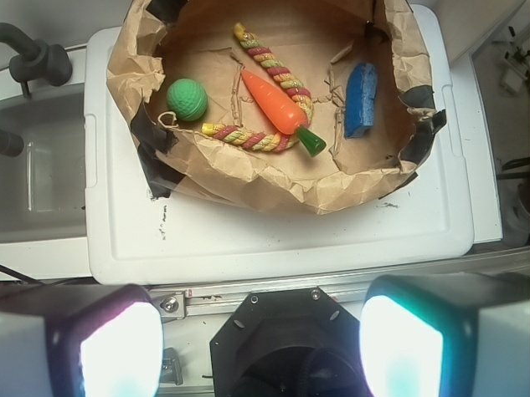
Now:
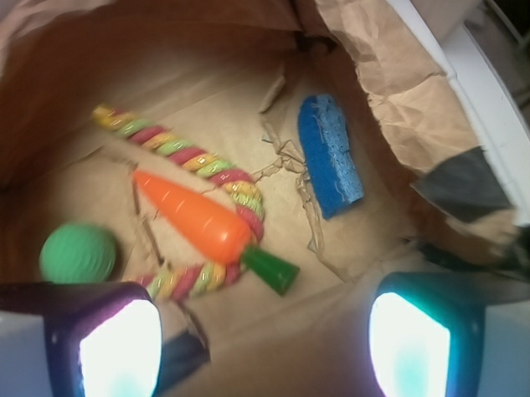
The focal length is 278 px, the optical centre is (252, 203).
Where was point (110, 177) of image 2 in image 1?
[224, 68]
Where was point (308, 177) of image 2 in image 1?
[344, 109]
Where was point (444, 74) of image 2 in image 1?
[428, 56]
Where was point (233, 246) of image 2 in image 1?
[294, 122]
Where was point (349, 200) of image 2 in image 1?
[364, 123]
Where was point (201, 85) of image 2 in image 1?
[300, 36]
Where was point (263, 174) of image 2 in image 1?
[317, 100]
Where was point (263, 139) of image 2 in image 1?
[325, 80]
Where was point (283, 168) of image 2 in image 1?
[331, 101]
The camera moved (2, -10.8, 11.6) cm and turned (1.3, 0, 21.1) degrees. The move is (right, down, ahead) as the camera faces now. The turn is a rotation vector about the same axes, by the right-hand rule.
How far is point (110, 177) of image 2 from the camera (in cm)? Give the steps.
Same point in image 1: (224, 68)
Lens distortion: small
Corrected for the turn = (224, 68) rotated by (-1.3, 0, -21.1) degrees = (179, 94)
Parallax in y = 94 − 177 = -83 px
Pixels from centre = 94 − 203 = -109 px
Depth = (focal length × move down − pixels from centre × move ahead) / parallax = (278 × (-10.8) − (-109) × 11.6) / (-83) = (-3002.4 − (-1264.4)) / (-83) = -1738 / (-83) = 20.9 cm
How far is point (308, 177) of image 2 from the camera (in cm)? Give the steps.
Same point in image 1: (344, 109)
Lens distortion: small
Corrected for the turn = (344, 109) rotated by (-1.3, 0, -21.1) degrees = (305, 89)
Parallax in y = 89 − 177 = -88 px
Pixels from centre = 89 − 203 = -114 px
Depth = (focal length × move down − pixels from centre × move ahead) / parallax = (278 × (-10.8) − (-114) × 11.6) / (-88) = (-3002.4 − (-1322.4)) / (-88) = -1680 / (-88) = 19.1 cm
